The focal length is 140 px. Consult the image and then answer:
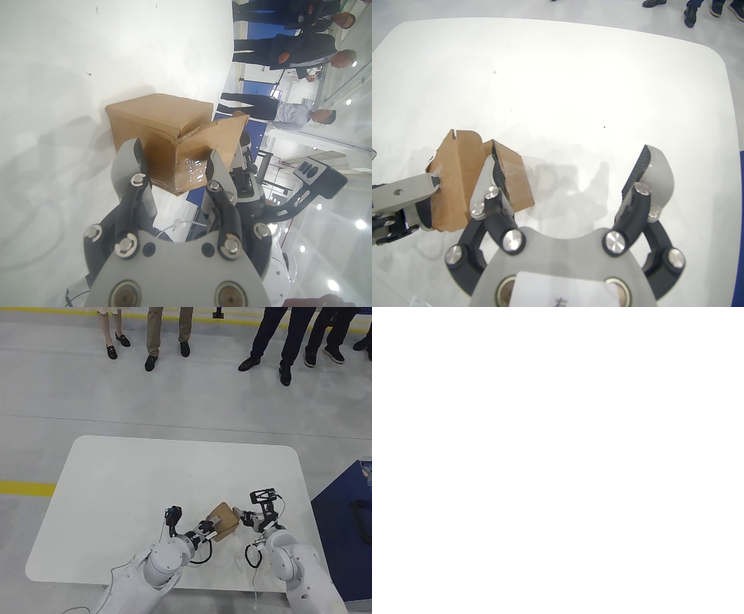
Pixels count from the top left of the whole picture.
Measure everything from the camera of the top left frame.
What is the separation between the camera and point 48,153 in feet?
0.322

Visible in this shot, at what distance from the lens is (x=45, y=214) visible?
0.351 ft

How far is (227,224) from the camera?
0.068 metres

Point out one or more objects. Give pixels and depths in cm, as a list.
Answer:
- carton (163, 125): 10.6 cm

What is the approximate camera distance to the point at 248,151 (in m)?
0.258

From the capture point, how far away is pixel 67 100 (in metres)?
0.100

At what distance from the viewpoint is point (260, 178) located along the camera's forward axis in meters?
1.664

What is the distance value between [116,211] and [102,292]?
38 mm

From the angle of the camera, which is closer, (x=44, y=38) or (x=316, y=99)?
(x=44, y=38)

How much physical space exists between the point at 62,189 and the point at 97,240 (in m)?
0.080

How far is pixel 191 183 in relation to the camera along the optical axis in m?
0.137

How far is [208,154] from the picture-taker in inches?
5.18

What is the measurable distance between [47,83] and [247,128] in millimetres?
569

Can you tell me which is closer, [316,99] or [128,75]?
[128,75]

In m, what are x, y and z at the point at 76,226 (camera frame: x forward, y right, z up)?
(0.138, -0.107, -0.076)

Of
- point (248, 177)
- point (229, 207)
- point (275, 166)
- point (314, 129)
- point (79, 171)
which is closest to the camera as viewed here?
point (229, 207)

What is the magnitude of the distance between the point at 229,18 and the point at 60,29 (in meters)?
0.439

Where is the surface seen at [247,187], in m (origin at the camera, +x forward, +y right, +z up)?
(0.194, 0.093, -0.048)
